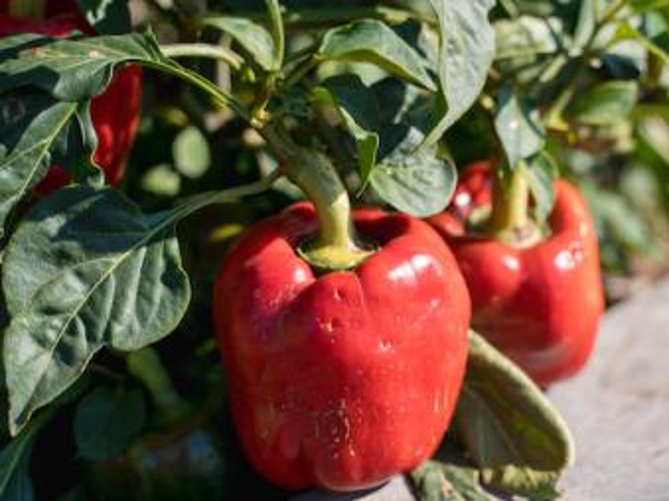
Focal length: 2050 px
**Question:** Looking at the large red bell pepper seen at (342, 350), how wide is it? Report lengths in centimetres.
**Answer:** 7.8 cm.

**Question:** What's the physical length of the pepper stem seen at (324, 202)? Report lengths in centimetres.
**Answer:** 5.1 cm.

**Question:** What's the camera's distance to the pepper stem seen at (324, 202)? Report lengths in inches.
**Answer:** 25.3 in.

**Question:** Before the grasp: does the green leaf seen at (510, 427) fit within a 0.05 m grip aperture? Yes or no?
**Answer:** Yes.

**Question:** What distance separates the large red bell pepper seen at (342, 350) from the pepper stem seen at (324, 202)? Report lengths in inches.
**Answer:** 1.9 in.

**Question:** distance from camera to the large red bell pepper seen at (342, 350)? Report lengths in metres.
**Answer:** 0.635 m.

